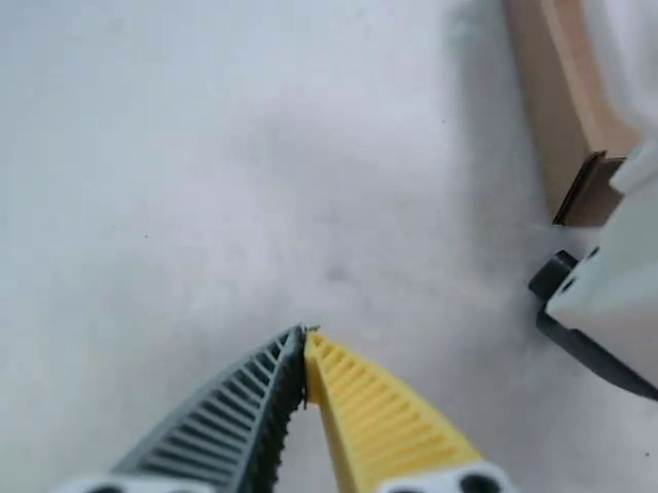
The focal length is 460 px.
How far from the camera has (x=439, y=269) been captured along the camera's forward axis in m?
0.189

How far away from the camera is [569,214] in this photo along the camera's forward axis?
0.177 meters

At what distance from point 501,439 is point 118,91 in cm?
27.2

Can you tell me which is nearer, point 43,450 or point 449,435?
point 449,435

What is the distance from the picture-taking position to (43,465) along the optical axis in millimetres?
182

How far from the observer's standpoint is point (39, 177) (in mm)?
258

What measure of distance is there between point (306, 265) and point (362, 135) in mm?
74

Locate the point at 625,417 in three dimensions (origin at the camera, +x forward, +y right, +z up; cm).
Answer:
(15.3, 9.7, -5.7)

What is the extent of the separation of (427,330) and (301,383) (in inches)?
2.97

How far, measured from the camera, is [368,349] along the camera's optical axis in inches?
7.06

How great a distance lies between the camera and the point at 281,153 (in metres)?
0.234

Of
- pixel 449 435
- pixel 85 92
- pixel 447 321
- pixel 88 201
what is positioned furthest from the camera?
pixel 85 92

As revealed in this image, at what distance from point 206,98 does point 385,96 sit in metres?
0.102

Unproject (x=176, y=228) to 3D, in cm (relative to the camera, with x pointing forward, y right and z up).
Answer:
(22.4, -7.5, 0.8)

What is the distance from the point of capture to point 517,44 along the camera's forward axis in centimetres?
22.7

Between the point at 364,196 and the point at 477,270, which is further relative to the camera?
the point at 364,196

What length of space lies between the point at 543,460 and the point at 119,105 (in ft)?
0.902

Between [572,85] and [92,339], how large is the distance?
0.713ft

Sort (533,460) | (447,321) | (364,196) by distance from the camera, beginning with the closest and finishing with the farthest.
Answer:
(533,460) → (447,321) → (364,196)

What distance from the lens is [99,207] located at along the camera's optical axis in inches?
9.43

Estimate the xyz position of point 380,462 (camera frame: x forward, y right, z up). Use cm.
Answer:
(8.0, 0.9, -3.7)

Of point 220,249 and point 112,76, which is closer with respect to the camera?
point 220,249

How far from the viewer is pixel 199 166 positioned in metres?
0.240
